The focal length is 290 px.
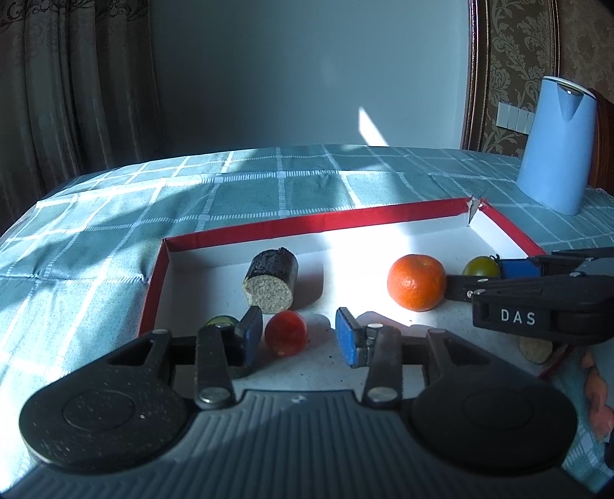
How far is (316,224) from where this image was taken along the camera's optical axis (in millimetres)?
242

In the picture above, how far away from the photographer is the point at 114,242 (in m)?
0.271

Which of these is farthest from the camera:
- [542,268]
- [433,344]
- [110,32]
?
[110,32]

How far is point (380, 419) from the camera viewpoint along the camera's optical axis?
5.1 cm

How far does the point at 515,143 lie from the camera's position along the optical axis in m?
0.773

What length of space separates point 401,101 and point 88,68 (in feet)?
3.523

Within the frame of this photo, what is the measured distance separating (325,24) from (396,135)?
1.601 feet

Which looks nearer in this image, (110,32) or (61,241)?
(61,241)

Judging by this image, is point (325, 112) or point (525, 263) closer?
point (525, 263)

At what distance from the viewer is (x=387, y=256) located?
0.794 ft

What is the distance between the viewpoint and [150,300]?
16.5 centimetres

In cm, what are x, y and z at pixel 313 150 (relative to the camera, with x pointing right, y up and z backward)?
(2.7, 17.3, -51.8)

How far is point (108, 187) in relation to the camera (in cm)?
39.2

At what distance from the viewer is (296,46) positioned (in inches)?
33.39

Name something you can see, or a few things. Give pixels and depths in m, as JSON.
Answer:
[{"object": "red tomato", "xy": [286, 332], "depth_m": 0.154}, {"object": "red-rimmed tray", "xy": [314, 220], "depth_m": 0.241}, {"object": "dark cut chunk", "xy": [273, 278], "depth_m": 0.176}]

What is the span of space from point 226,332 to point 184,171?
1.332 ft

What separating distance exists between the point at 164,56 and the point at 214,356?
1269 mm

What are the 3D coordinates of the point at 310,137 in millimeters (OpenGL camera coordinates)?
(45, 399, -1032)
